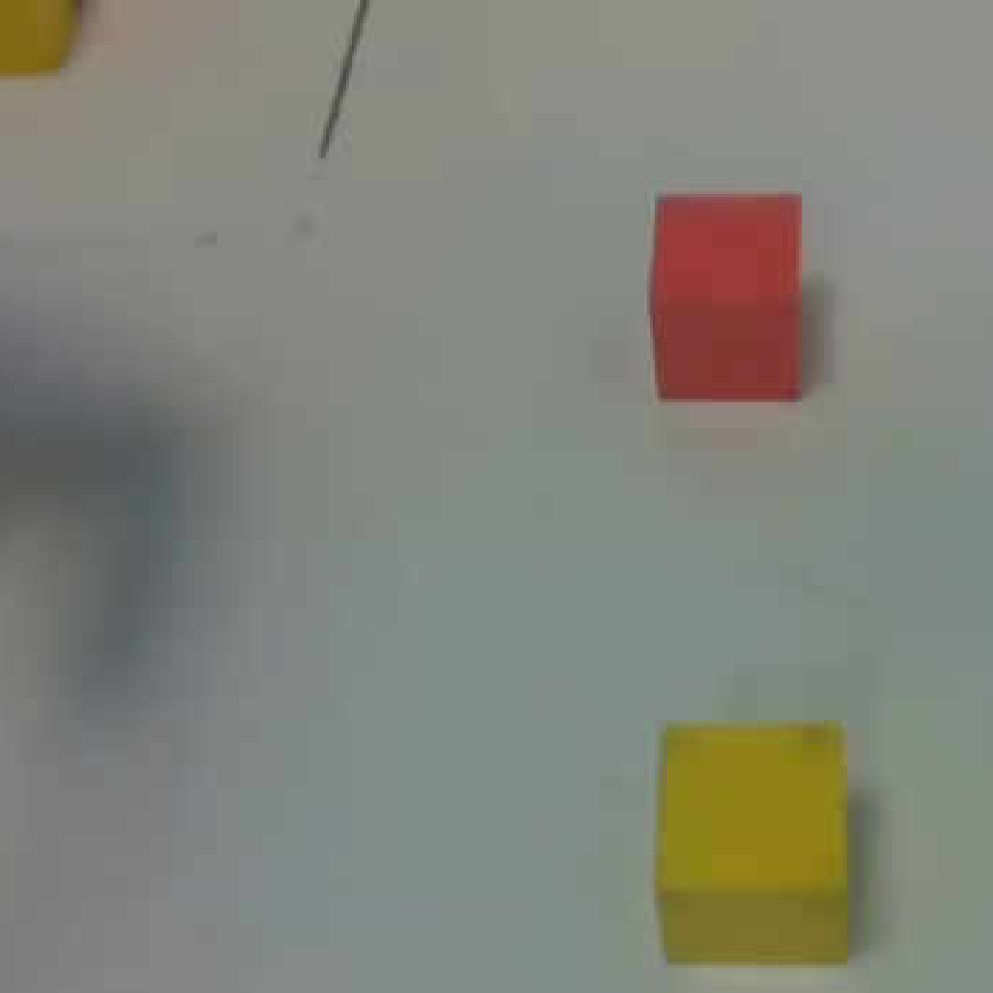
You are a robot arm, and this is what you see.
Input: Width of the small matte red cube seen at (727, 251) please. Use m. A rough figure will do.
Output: Around 0.04 m, I'd say.
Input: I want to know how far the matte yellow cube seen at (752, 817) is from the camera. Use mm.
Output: About 356 mm from the camera.
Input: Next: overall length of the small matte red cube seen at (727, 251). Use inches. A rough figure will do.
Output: 2 in end to end.
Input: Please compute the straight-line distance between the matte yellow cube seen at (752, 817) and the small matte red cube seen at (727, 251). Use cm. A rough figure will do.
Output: I get 17 cm.
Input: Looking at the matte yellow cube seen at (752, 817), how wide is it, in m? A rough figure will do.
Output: Maybe 0.04 m.
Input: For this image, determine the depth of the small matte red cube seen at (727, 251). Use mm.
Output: About 455 mm from the camera.
